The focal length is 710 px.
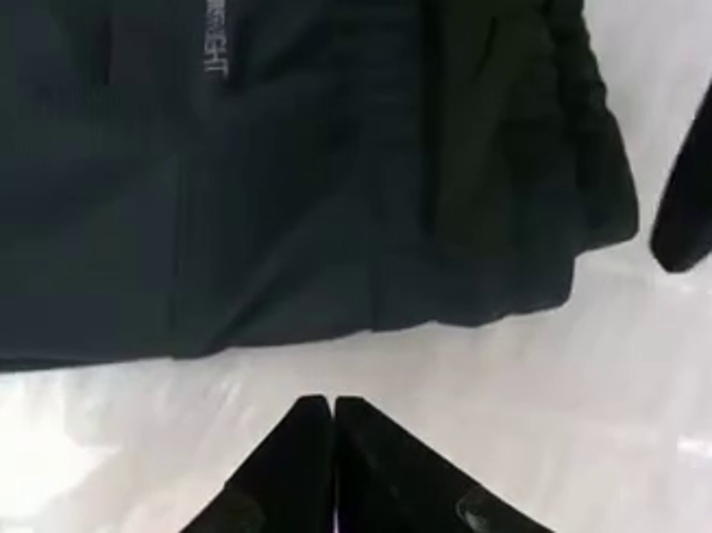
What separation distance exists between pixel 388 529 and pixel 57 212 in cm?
13.4

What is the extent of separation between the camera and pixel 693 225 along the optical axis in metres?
0.175

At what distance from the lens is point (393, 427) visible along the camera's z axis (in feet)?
0.305

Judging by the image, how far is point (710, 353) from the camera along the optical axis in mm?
235

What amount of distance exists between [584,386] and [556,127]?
80 mm

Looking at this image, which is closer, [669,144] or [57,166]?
[57,166]

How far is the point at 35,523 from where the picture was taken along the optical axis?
0.614 feet

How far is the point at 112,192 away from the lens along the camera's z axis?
17.4cm

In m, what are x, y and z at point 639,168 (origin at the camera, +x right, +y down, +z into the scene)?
(0.086, -0.030, 0.233)

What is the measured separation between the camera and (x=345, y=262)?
0.610 feet

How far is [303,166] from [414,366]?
0.228ft

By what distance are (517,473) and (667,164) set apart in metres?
0.107

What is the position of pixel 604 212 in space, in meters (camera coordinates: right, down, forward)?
(0.066, -0.014, 0.202)

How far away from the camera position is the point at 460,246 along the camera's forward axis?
0.191 meters

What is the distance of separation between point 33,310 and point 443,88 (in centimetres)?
12.0

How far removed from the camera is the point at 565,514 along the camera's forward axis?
22.2cm

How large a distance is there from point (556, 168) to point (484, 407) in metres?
0.073

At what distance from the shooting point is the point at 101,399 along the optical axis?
19.3cm

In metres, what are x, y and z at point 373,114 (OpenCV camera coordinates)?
(0.004, -0.040, 0.191)
